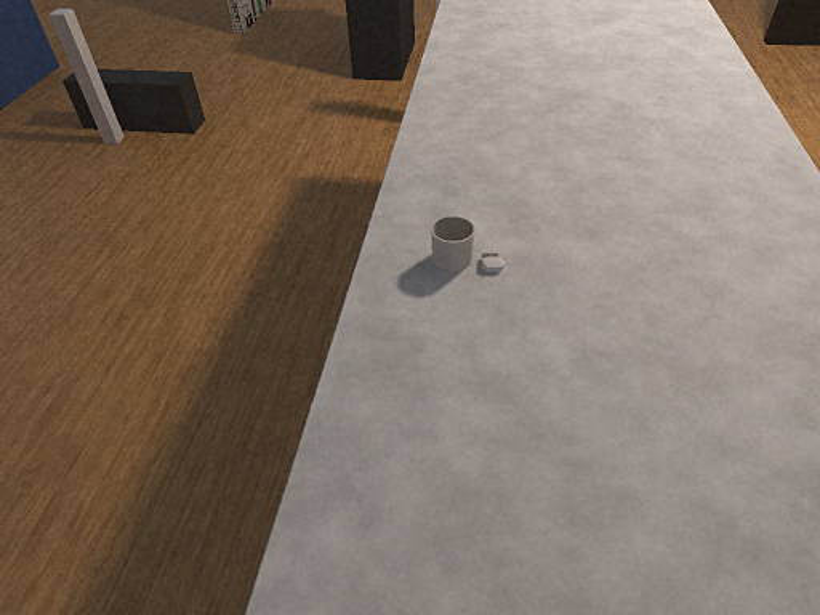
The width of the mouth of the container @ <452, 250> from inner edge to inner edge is 5.3 centimeters.
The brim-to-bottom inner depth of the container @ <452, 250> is 4.3 centimeters.
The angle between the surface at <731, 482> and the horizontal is 0°.
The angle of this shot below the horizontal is 45°.
